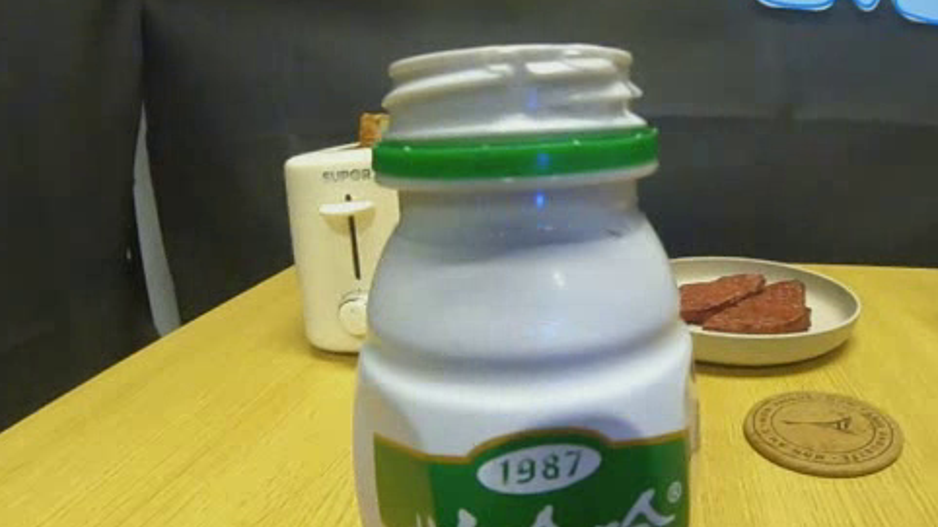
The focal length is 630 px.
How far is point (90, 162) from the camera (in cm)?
63.5
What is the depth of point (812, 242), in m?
0.75
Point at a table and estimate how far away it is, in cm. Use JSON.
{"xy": [108, 522], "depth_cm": 23.4}
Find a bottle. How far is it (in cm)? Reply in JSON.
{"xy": [526, 424], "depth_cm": 8.0}
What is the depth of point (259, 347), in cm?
42.9
